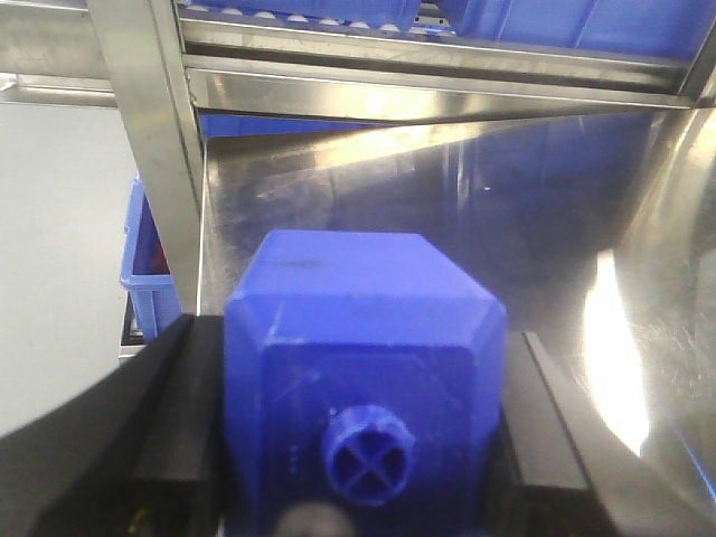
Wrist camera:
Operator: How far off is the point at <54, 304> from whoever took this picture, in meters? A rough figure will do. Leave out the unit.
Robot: 1.45
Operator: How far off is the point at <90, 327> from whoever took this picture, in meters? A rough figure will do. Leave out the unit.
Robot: 1.40
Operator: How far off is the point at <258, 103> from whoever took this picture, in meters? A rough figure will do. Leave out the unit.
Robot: 0.55
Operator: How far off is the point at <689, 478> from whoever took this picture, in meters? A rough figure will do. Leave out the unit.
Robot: 0.33
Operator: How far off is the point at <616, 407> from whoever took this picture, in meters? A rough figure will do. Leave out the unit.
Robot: 0.36
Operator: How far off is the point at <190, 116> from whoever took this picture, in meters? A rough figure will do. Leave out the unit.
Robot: 0.53
